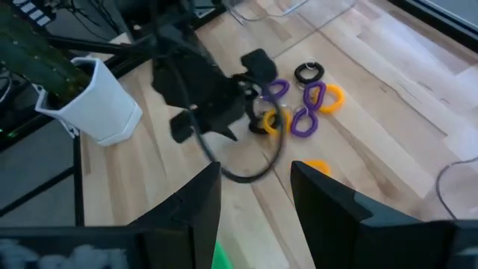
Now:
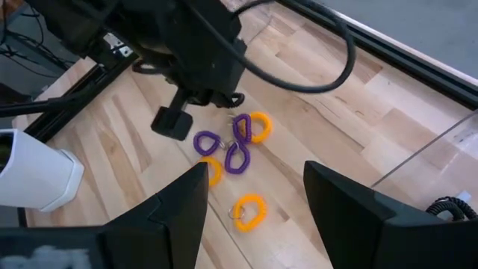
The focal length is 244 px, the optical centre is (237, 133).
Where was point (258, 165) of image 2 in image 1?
[326, 134]
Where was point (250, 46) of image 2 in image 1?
[329, 25]
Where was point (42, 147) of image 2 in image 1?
[115, 82]
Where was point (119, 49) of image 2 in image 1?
[194, 11]
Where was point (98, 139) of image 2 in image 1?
hidden
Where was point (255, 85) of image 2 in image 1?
[331, 61]
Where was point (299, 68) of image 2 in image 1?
[381, 51]
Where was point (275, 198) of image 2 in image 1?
[340, 168]
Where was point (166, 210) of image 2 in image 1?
on the gripper
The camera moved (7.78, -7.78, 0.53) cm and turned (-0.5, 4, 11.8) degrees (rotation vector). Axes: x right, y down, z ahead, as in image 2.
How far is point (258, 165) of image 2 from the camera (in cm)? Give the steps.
In image 1: (326, 134)
Lens distortion: small
With the camera's turn undone = (326, 134) rotated by (0.5, -4, -11.8) degrees = (305, 116)
Shift in y = 116 - 165 = -49 px
Pixels from centre = 116 - 133 = -17 px
Depth = (focal length * move down - pixels from centre * move ahead) / shift = (244 * (-7.78) - (-17) * 0.53) / (-49) = (-1898.32 - (-9.01)) / (-49) = -1889.31 / (-49) = 38.6 cm
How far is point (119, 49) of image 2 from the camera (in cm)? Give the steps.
In image 1: (194, 11)
Lens distortion: small
With the camera's turn undone = (194, 11) rotated by (0.5, -4, -11.8) degrees = (151, 19)
Shift in x = 151 - 119 = 32 px
Pixels from centre = 151 - 237 = -86 px
Depth = (focal length * move right - pixels from centre * move ahead) / shift = (244 * 7.78 - (-86) * 0.53) / 32 = (1898.32 - (-45.58)) / 32 = 1943.9 / 32 = 60.7 cm
